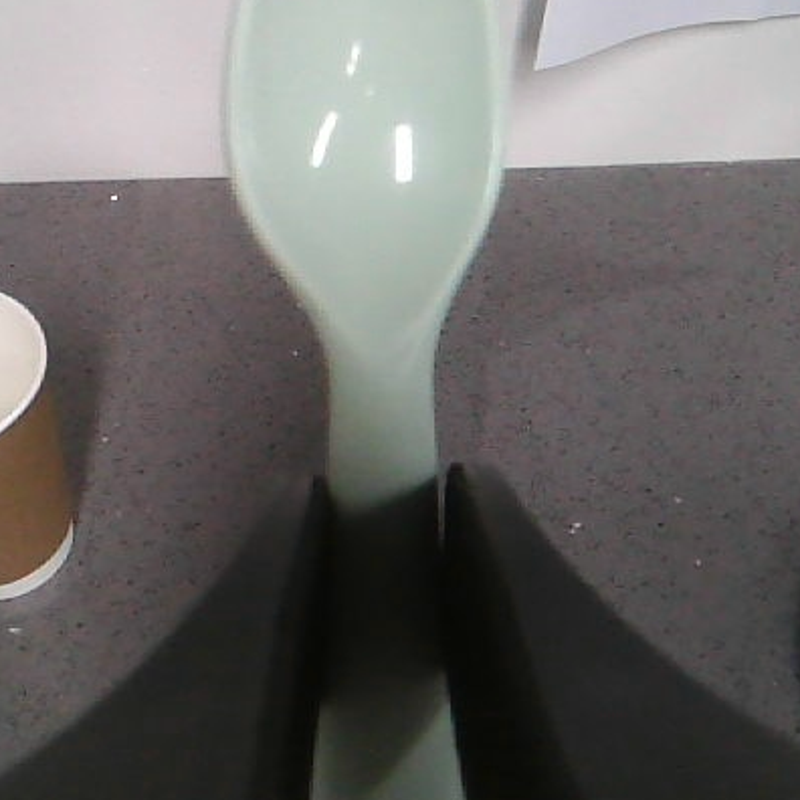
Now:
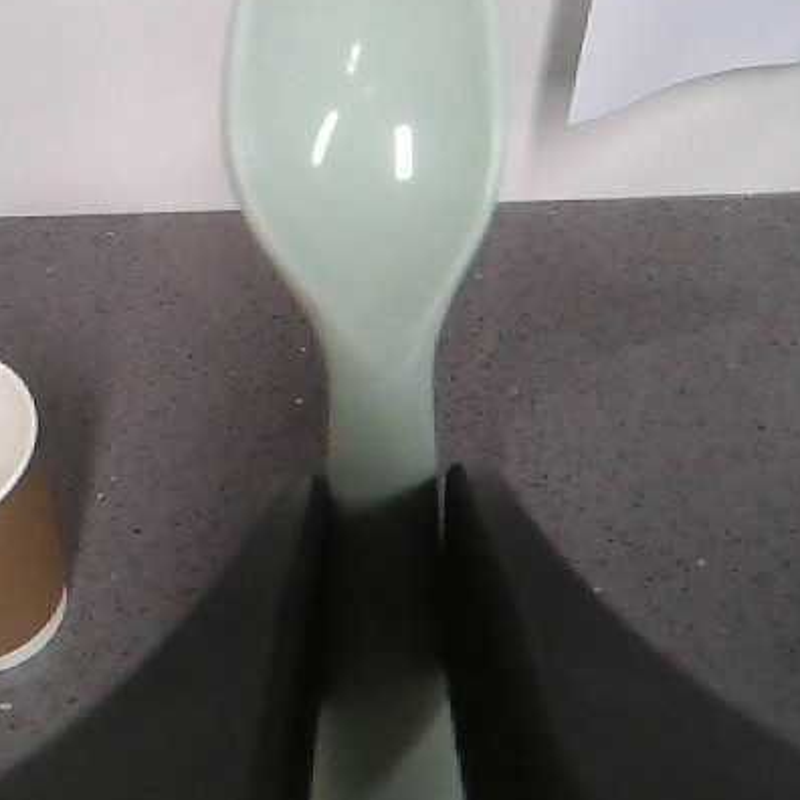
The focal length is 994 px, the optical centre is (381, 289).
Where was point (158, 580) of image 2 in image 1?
[160, 516]
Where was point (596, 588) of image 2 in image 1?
[577, 523]
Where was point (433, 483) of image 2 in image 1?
on the gripper
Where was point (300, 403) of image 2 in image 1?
[296, 355]
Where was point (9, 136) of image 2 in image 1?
[15, 102]
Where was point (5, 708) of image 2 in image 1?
[15, 631]
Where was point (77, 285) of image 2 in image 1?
[81, 246]
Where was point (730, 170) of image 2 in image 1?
[711, 138]
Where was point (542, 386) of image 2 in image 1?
[527, 340]
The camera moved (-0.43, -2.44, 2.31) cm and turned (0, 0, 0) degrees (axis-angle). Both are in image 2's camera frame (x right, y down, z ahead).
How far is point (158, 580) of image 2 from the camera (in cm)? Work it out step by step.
Same point in image 1: (160, 516)
Lens distortion: small
Corrected for the turn = (160, 516) rotated by (0, 0, 0) degrees = (160, 516)
Parallax in y = 516 − 580 = -64 px
Pixels from centre = 516 − 289 = 227 px
Depth = (focal length × move down − pixels from centre × move ahead) / parallax = (994 × (-2.44) − 227 × 2.31) / (-64) = (-2425.36 − 524.37) / (-64) = -2949.73 / (-64) = 46.1 cm
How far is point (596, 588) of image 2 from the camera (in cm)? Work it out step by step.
Same point in image 1: (577, 523)
Lens distortion: small
Corrected for the turn = (577, 523) rotated by (0, 0, 0) degrees = (577, 523)
Parallax in y = 523 − 588 = -65 px
Pixels from centre = 523 − 289 = 234 px
Depth = (focal length × move down − pixels from centre × move ahead) / parallax = (994 × (-2.44) − 234 × 2.31) / (-65) = (-2425.36 − 540.54) / (-65) = -2965.9 / (-65) = 45.6 cm
